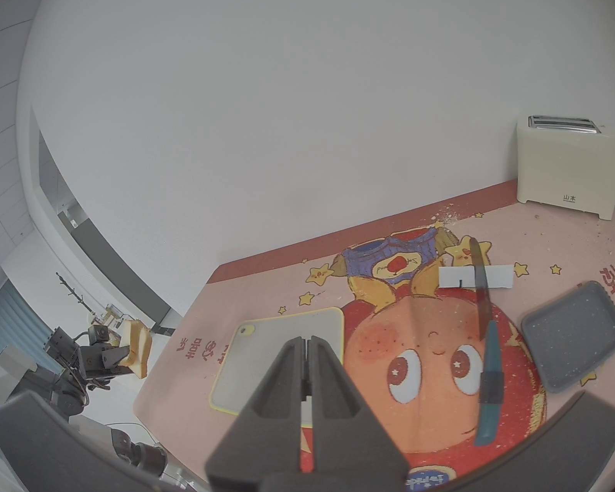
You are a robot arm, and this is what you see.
Query: Which would the camera see as farther away: the spot at pixel 249,138 or the spot at pixel 152,193?
Result: the spot at pixel 152,193
Query: Which would the camera see as farther away: the spot at pixel 456,118 or the spot at pixel 420,197?
Result: the spot at pixel 420,197
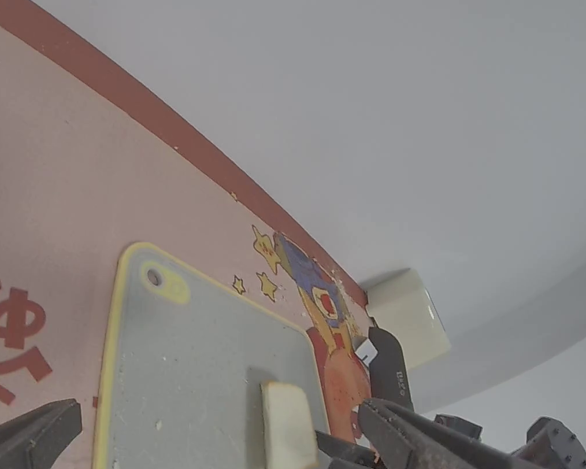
Query: Which would the camera see as farther away: the toaster @ 407,312 or the bread @ 288,427?
Result: the toaster
Query: Which would the camera see as farther away: the spot at pixel 419,165 or the spot at pixel 34,123?
Result: the spot at pixel 419,165
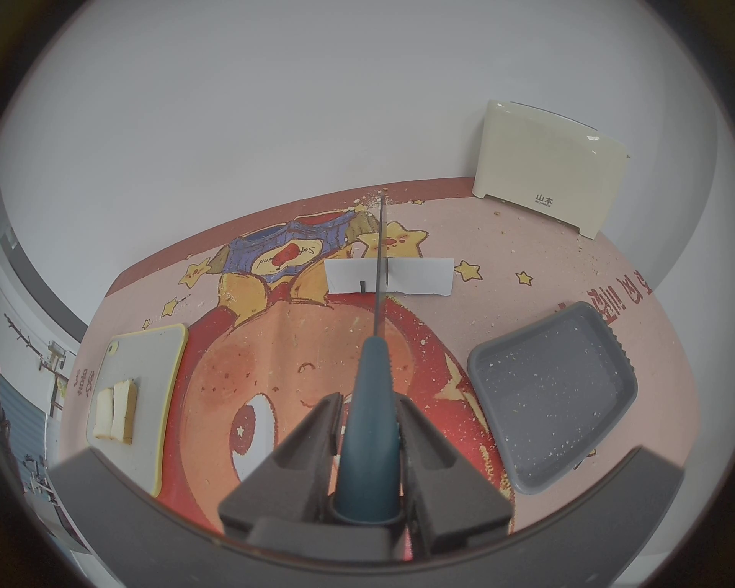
Query: Which would the camera see as farther away: the spot at pixel 305,272 or the white card @ 417,277?
Result: the spot at pixel 305,272
Query: Which would the camera see as farther away: the spot at pixel 261,193 or the spot at pixel 505,362?
Result: the spot at pixel 261,193
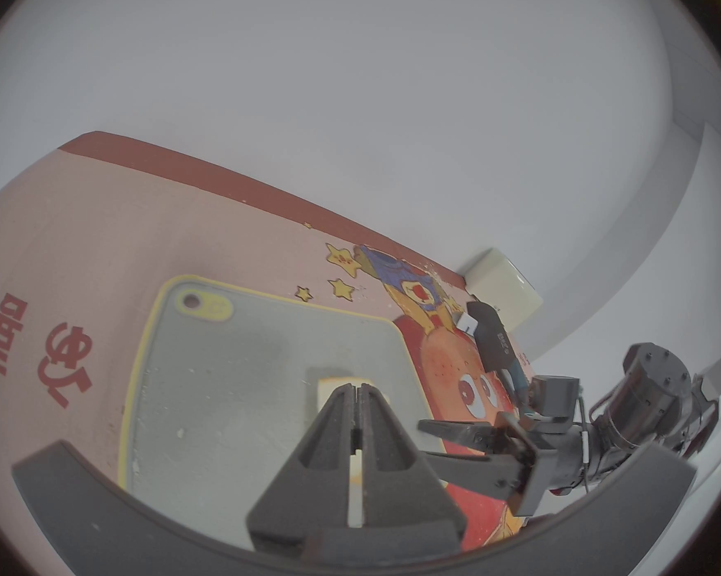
Query: Which would the camera see as farther away: the cutting board @ 226,376 or the spot at pixel 312,247?
Result: the spot at pixel 312,247
Query: Which would the camera see as farther away: the spot at pixel 411,237 or the spot at pixel 306,111?
Result: the spot at pixel 411,237
